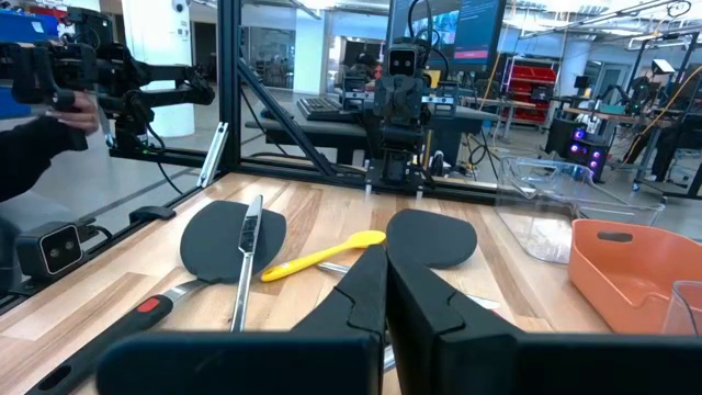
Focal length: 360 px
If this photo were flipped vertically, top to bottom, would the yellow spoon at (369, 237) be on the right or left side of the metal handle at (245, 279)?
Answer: right
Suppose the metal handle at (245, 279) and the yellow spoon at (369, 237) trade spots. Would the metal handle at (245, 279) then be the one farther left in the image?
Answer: no
